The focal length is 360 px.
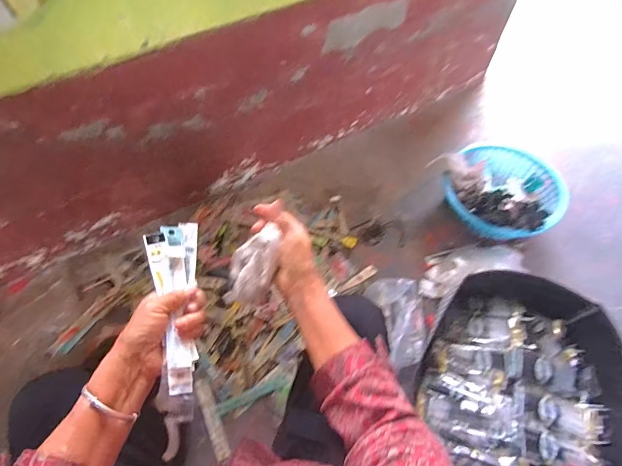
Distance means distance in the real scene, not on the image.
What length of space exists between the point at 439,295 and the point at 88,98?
948 millimetres

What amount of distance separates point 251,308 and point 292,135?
1.839 ft

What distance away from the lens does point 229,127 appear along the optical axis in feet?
3.338

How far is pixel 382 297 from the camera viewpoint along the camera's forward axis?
2.791 feet

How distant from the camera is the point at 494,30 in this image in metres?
1.280

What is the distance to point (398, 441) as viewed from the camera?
33.0cm

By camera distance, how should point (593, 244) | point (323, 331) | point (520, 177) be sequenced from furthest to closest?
point (520, 177), point (593, 244), point (323, 331)

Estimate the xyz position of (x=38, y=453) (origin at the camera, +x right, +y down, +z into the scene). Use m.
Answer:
(-0.240, 0.194, 0.320)

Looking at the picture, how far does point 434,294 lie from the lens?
3.159ft

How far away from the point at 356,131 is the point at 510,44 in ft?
4.026

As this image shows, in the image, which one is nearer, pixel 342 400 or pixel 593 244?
pixel 342 400

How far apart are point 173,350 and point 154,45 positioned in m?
0.667

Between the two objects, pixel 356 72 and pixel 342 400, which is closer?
pixel 342 400

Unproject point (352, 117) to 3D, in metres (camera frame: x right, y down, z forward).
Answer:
(0.141, -0.390, 1.229)

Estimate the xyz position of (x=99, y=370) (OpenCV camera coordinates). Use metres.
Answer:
(-0.212, 0.138, 0.365)

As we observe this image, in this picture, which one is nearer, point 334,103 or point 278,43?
point 278,43

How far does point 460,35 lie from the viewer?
123.0 centimetres

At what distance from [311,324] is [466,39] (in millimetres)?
1256

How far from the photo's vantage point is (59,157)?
84.2 centimetres

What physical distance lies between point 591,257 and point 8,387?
1.538 metres

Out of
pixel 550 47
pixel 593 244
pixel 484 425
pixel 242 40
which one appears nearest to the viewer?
pixel 484 425

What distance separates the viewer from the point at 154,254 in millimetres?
437

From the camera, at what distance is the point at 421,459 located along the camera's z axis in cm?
30.1
